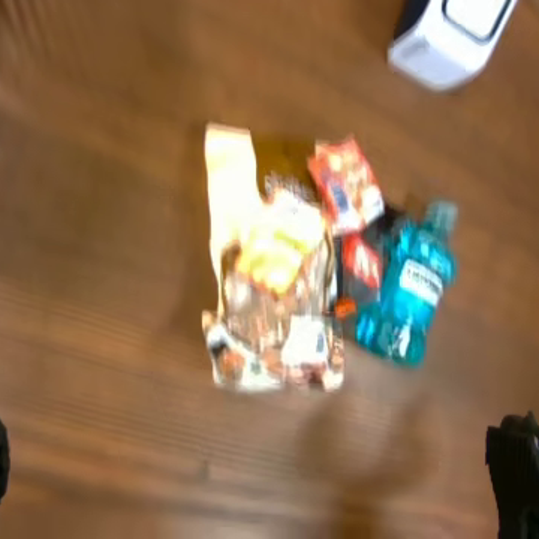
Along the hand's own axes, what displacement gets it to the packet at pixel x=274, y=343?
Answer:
The gripper should go 2.0 centimetres to the right, 17.2 centimetres down and 28.3 centimetres forward.
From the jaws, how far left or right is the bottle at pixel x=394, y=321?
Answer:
Best guess: 14.0 centimetres to the right.
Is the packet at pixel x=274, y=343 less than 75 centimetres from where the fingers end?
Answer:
yes
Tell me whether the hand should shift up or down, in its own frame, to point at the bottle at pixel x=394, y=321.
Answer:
You'd move down.
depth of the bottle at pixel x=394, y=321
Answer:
Estimated at 47.6 centimetres.
